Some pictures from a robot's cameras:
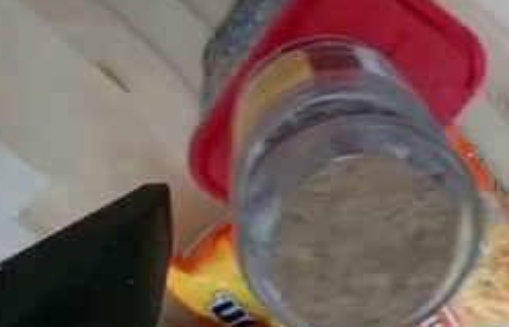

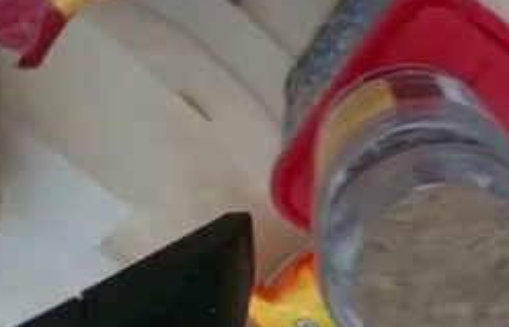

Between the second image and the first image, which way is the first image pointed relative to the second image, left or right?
Right.

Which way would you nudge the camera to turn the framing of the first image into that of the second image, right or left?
Left.

